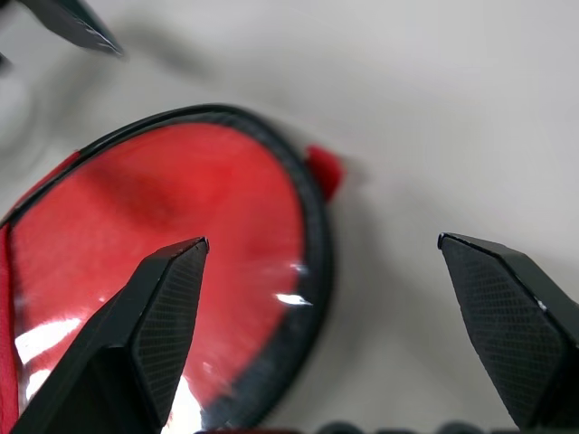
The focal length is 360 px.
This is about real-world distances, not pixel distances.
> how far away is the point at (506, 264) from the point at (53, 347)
About 0.195 metres.
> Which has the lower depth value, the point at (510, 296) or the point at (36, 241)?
The point at (510, 296).
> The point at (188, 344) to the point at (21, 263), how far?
About 0.174 metres.
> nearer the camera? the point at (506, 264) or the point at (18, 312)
The point at (506, 264).
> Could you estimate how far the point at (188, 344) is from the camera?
About 0.086 metres.
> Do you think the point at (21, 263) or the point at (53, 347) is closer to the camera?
The point at (53, 347).
